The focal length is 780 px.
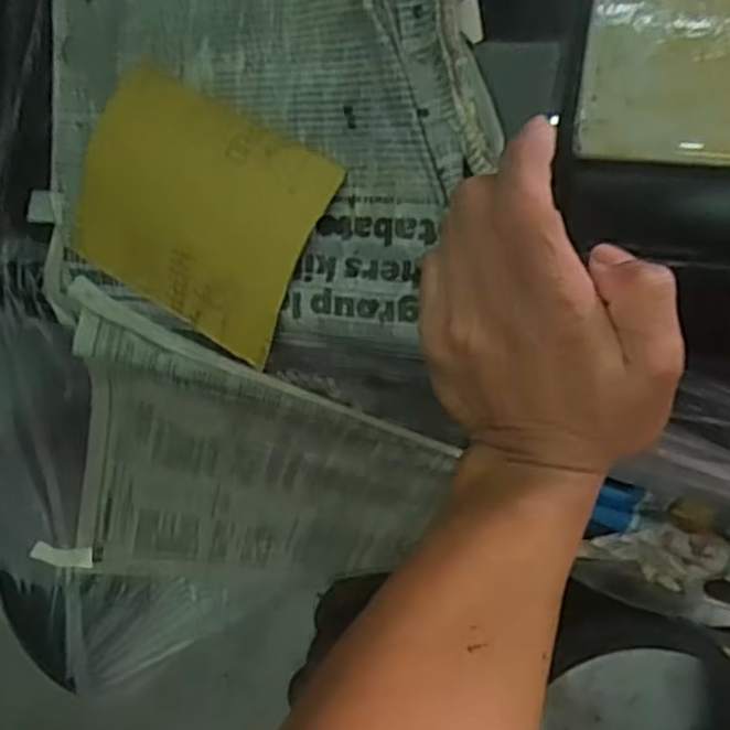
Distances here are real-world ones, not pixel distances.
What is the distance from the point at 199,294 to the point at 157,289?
0.029 metres

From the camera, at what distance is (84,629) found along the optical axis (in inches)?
25.32

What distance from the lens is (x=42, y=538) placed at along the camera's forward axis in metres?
0.610

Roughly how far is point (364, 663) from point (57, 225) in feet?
1.051

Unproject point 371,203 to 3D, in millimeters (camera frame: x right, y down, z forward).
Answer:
(3, -75, 361)

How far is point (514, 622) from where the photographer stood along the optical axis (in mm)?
279

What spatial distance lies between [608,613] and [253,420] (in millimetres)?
483

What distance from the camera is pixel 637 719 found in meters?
0.948

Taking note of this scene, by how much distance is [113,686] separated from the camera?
673 mm

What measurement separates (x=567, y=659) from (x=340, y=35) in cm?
66.5

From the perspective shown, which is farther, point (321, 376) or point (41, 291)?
point (41, 291)

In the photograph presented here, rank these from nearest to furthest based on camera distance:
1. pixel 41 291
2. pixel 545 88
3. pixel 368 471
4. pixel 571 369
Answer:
pixel 571 369
pixel 545 88
pixel 41 291
pixel 368 471

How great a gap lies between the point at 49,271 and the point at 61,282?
0.035 feet

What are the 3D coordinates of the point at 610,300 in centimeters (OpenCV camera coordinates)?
(9.0, -2.4, 28.5)

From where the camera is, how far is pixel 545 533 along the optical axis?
0.298 m

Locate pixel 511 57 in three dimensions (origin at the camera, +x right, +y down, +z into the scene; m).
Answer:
(0.062, -0.131, 0.333)

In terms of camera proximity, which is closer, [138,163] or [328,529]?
[138,163]

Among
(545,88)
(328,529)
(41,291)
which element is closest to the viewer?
(545,88)

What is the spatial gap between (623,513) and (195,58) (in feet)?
1.133

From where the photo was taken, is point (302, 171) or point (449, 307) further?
point (302, 171)

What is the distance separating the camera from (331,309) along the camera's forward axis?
370mm

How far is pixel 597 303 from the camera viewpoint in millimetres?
285

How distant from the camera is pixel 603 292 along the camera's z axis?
0.940 ft
